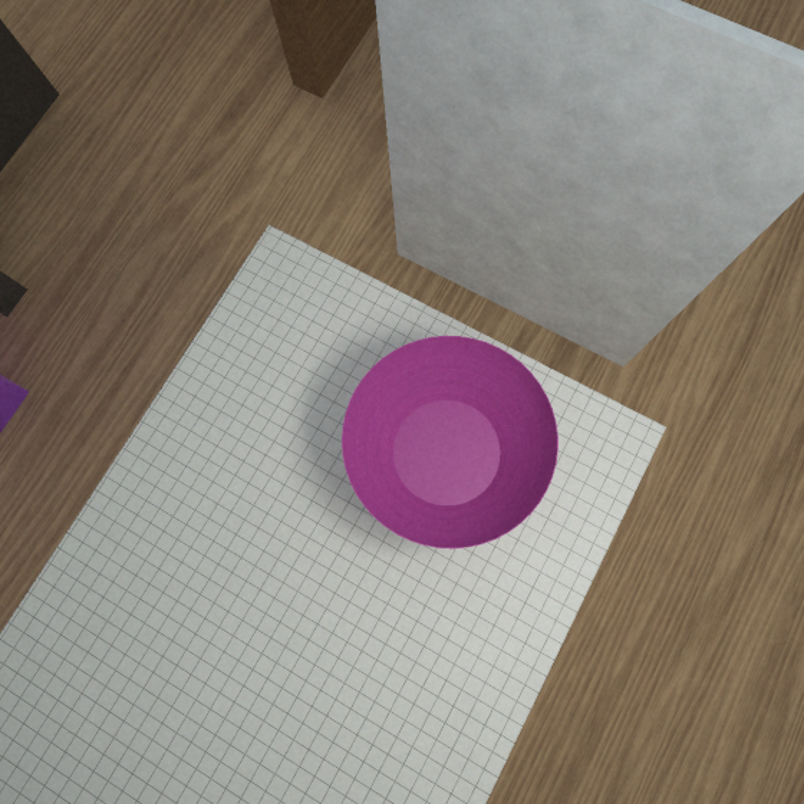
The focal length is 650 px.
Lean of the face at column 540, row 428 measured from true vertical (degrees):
25
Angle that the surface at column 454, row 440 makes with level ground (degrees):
0
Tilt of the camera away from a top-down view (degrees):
14
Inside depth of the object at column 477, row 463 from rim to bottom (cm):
10.0
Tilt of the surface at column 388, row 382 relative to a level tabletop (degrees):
62
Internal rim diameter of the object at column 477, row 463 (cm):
24.8
